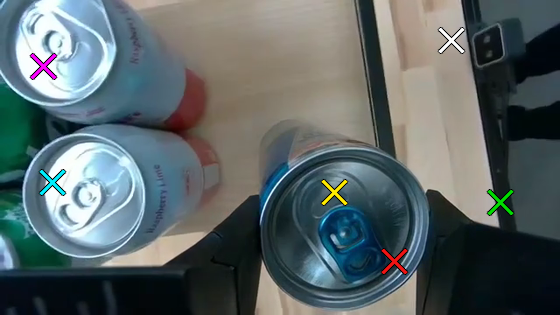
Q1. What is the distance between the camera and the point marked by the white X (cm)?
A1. 37.7 cm

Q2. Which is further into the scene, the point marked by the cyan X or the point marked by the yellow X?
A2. The point marked by the cyan X

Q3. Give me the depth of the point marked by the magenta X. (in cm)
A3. 12.1 cm

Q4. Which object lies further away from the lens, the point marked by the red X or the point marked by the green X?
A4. The point marked by the green X

